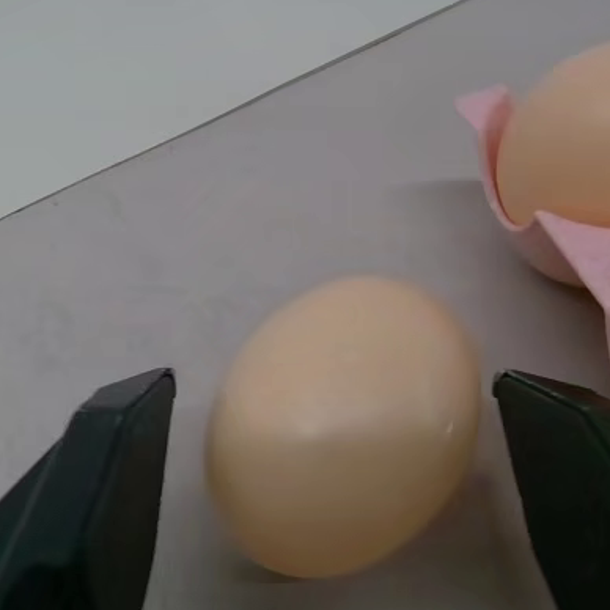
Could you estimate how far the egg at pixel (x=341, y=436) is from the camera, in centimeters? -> 8.3
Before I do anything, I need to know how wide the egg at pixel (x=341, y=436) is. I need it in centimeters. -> 4.7
